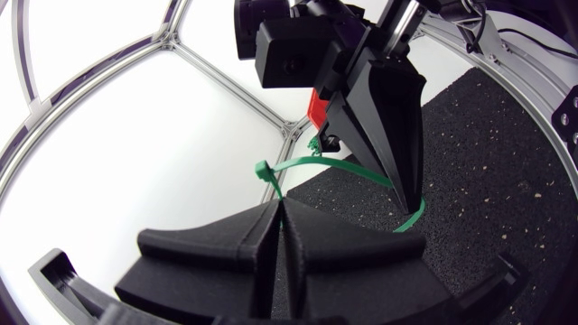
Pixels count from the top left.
The camera's distance to pixel 210,117 comes out to 744 mm.
Of pixel 403,146 and pixel 166,45, the camera is closer to pixel 403,146.
Seen from the camera, pixel 160,8 lies at a depth of 574 mm.
The z-distance from the camera to pixel 386,102 is 124 mm.
The camera is separated from pixel 398,85 by 116 mm.
The distance from the camera to pixel 170,162 is 564 mm.
